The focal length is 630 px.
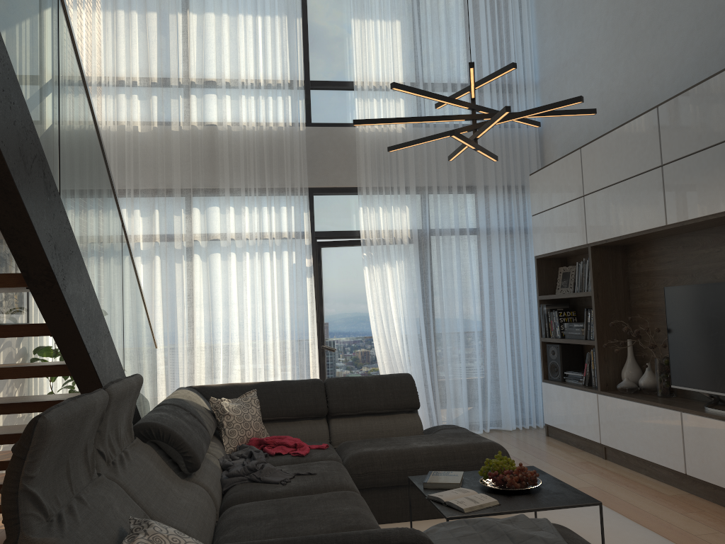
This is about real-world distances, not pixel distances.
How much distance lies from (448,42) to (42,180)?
524 cm

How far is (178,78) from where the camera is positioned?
603cm

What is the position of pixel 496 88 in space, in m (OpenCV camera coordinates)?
(1.39, -1.91, 6.52)

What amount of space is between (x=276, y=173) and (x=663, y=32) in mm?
3424

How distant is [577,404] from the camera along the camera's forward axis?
5.25 metres

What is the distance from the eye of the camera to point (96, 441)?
2.15 m

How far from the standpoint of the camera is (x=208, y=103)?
6.10m

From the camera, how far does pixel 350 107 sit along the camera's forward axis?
6.48 m

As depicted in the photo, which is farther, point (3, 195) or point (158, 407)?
point (158, 407)

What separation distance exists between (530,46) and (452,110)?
112 cm

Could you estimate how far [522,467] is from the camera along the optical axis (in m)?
2.95

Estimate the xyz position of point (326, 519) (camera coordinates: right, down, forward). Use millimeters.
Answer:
(-141, 957, 2429)

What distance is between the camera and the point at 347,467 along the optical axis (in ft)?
11.7

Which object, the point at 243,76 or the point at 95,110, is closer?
the point at 95,110

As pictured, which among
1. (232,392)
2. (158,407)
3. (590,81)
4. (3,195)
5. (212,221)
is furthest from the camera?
(212,221)

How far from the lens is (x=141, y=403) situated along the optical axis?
3.72 m

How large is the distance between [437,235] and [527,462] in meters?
2.32

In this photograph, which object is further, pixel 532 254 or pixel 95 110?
pixel 532 254

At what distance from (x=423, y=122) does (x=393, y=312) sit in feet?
10.3

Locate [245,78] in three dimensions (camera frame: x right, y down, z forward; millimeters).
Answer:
(-1129, -1858, 6047)

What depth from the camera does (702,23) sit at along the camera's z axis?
4145 millimetres

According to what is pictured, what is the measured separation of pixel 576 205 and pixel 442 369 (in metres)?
2.05

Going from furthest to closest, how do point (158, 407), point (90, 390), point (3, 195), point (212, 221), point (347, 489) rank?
point (212, 221)
point (158, 407)
point (347, 489)
point (90, 390)
point (3, 195)
